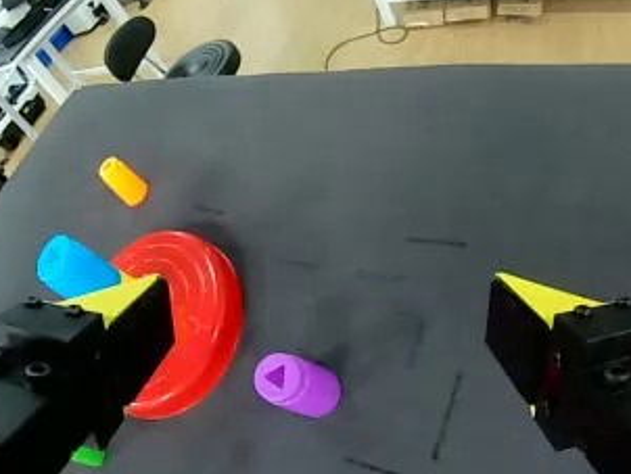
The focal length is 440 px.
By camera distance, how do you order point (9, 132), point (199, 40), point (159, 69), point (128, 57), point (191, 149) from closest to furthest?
1. point (191, 149)
2. point (128, 57)
3. point (159, 69)
4. point (199, 40)
5. point (9, 132)

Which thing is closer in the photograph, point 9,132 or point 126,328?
point 126,328

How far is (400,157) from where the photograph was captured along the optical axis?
1.164 ft

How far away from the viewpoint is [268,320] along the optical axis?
0.33 m

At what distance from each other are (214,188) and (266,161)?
2.40 inches

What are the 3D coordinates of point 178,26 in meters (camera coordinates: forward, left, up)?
(2.547, 0.921, 1.327)

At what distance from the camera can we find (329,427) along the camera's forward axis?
0.888 ft

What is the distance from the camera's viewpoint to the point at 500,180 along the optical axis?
0.990 feet

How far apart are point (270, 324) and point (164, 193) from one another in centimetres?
22.3

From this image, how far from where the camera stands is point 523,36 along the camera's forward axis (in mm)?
1300

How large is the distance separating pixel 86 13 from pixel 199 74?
9.141ft

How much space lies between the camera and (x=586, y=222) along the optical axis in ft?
0.84

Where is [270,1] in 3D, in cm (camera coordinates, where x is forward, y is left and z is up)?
(217.7, 26.6, 128.4)

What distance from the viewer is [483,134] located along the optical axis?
1.073 feet

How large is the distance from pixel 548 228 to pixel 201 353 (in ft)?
0.85

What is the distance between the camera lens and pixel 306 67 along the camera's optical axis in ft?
5.65

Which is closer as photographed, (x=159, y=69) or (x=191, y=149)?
(x=191, y=149)

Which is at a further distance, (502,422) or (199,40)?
(199,40)

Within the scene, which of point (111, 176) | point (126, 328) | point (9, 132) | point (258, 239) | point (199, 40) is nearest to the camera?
point (126, 328)

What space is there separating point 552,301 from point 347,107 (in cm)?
35.6

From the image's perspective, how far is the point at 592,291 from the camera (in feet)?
0.77

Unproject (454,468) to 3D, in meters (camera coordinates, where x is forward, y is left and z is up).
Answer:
(0.224, -0.075, -0.140)

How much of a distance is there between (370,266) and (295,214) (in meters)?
0.09
